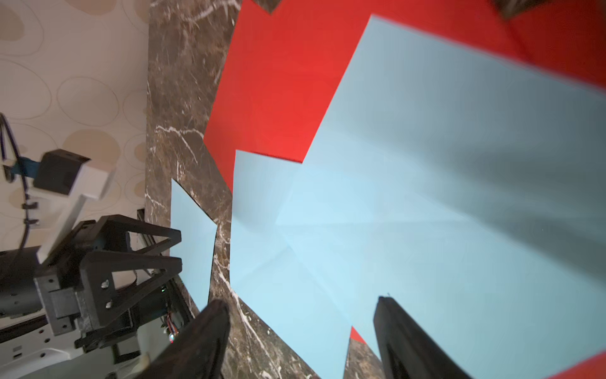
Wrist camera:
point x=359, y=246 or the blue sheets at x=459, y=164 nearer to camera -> The blue sheets at x=459, y=164 sits closer.
